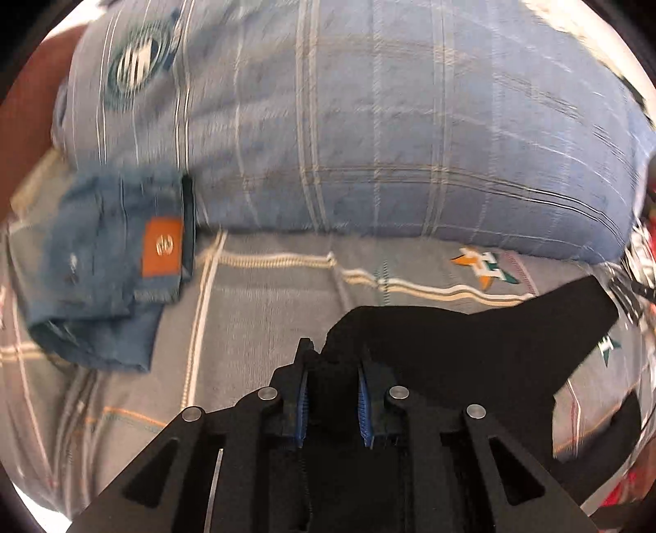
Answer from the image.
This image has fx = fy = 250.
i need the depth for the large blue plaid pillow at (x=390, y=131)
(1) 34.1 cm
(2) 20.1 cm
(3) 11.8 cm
2
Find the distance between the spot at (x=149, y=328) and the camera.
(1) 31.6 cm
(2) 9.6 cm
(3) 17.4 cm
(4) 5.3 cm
3
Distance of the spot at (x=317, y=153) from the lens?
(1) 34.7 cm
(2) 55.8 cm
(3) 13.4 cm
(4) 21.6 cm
4
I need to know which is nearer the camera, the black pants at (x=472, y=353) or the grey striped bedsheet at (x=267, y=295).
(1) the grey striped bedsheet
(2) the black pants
2
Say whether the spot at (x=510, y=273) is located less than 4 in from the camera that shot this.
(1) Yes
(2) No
2
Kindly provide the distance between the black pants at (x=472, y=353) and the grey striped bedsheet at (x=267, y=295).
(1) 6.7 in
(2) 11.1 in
1
